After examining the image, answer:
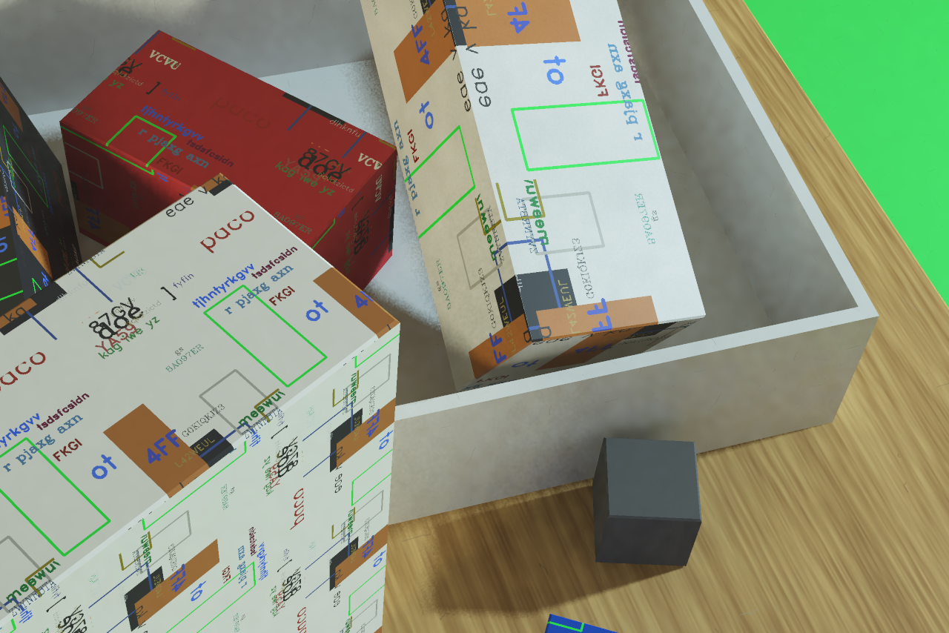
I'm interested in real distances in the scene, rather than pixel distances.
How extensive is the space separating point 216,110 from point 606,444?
8.38 inches

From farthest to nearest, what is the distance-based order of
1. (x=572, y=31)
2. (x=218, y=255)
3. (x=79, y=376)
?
(x=572, y=31), (x=218, y=255), (x=79, y=376)

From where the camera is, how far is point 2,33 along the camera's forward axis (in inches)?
28.92

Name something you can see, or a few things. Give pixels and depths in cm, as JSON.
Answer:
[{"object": "cube", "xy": [646, 502], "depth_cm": 63.4}]

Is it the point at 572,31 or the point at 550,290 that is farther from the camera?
the point at 572,31

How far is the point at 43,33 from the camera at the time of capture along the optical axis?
2.433 ft

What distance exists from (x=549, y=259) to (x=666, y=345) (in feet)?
0.414

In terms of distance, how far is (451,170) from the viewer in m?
0.642

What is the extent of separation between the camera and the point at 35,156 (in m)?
0.702

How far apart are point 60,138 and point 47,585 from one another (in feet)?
1.627

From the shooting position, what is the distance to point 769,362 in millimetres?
651

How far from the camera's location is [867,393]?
28.26 inches

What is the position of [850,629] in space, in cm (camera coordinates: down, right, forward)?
(12.2, 14.7, 64.8)

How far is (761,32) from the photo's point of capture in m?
0.853

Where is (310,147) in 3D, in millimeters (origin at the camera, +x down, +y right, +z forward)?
(-69, -67, 680)

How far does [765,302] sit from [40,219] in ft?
1.027

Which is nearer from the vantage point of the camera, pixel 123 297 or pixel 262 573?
pixel 123 297

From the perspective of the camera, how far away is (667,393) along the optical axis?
2.119ft
